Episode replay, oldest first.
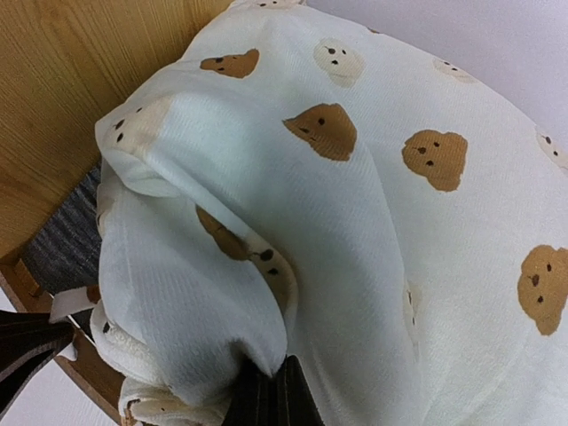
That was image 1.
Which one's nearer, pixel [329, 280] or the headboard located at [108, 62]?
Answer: Pixel [329, 280]
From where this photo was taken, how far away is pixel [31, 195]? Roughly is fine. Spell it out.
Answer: Eighteen centimetres
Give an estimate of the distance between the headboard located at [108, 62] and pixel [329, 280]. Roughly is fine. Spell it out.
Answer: Nineteen centimetres
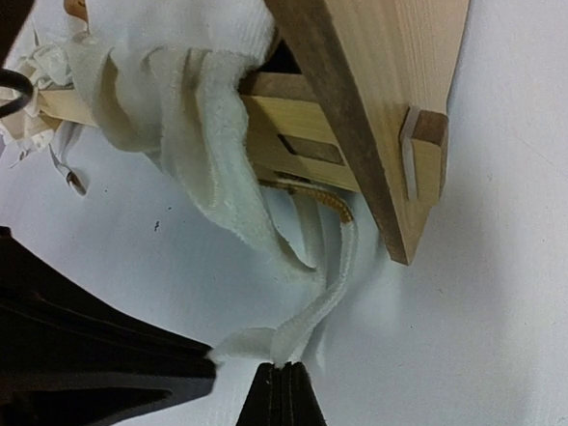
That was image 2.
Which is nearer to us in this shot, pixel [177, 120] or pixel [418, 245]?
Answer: Pixel [177, 120]
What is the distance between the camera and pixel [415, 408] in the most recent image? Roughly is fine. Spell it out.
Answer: Twelve centimetres
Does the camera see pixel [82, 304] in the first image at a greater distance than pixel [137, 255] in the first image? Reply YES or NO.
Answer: YES
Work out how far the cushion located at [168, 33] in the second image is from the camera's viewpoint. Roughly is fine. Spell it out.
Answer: Nine centimetres
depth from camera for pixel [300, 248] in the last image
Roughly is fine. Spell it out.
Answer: Seventeen centimetres
